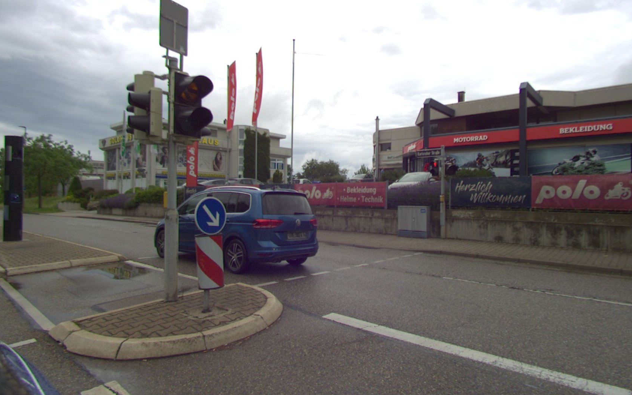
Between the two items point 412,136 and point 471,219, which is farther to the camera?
point 412,136

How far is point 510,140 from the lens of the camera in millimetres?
26045

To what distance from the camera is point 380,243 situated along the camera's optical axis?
12538mm

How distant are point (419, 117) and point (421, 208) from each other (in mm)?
26802

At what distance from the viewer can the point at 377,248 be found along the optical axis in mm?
11877

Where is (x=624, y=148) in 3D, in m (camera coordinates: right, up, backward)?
(18.85, 2.92, -22.25)

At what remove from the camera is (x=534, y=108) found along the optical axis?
99.4ft

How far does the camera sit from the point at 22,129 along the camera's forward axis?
4716cm

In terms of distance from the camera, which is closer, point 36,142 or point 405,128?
point 405,128

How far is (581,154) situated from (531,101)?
816cm

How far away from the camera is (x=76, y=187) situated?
6082 centimetres

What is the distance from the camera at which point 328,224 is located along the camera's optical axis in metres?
6.68

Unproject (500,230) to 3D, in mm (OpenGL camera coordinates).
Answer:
(5717, -982, -11451)

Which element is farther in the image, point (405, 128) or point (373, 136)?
point (373, 136)

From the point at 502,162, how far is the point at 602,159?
19.3 feet

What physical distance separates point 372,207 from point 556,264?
716cm

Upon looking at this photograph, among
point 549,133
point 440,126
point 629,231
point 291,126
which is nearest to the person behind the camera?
point 629,231

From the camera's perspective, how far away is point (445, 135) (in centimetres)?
2933

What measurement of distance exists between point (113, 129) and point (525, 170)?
5903 centimetres

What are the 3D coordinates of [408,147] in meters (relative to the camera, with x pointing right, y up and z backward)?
(8.67, 4.57, -34.61)

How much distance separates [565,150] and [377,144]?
20391 millimetres

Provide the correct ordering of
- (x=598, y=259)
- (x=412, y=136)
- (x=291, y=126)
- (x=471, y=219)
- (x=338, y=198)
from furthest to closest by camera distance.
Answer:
1. (x=412, y=136)
2. (x=291, y=126)
3. (x=338, y=198)
4. (x=471, y=219)
5. (x=598, y=259)

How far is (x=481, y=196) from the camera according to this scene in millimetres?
11950
